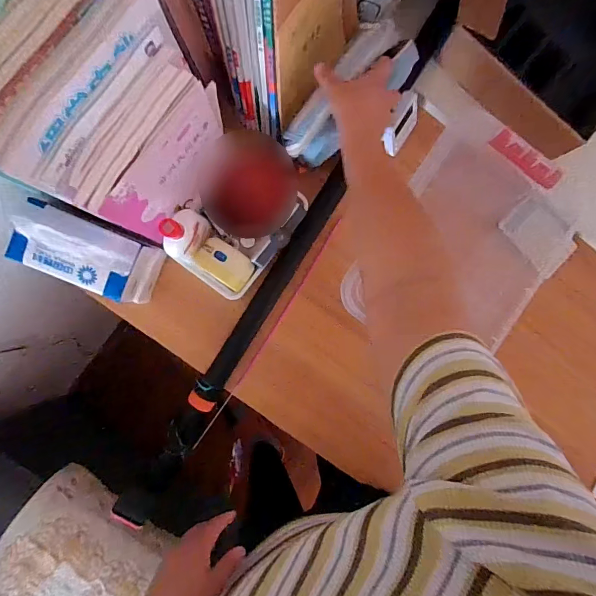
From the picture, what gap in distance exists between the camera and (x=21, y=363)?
31.93 inches

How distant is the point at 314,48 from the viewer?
52.1 cm

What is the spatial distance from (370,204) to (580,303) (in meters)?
0.422

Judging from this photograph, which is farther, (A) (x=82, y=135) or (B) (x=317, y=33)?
(B) (x=317, y=33)

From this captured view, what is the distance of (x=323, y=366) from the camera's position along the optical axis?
64.4 centimetres

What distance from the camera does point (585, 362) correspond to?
0.681m

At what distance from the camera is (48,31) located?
33.7 cm

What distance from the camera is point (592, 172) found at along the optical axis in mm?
1046

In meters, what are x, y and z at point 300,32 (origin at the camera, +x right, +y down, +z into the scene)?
(0.004, -0.321, 0.468)

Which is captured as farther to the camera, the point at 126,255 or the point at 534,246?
the point at 534,246

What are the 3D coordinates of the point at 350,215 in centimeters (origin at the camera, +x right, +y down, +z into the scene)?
(8.8, -13.6, 62.9)

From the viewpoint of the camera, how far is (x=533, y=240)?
64.3 centimetres

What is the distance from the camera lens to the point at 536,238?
64.2cm

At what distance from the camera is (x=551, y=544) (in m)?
0.162

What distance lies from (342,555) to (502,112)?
25.02 inches

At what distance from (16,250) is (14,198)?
0.067 meters

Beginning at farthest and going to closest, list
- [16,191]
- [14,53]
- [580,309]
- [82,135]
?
[580,309] → [16,191] → [82,135] → [14,53]

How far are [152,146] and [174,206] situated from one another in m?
0.136

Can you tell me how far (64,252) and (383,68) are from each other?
49.2cm

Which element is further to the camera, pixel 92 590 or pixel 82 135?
pixel 92 590

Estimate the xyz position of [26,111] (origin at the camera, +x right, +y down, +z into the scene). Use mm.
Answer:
(-239, -164, 347)

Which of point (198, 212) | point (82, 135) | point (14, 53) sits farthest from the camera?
point (198, 212)

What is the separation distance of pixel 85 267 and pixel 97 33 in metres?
0.275
